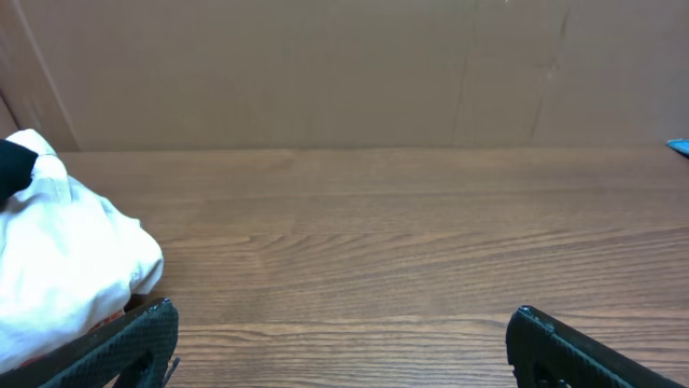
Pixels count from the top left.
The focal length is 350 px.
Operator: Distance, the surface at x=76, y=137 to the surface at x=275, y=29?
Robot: 0.395 m
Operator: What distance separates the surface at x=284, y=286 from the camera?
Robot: 0.333 m
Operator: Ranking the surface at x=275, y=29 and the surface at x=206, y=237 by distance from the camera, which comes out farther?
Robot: the surface at x=275, y=29
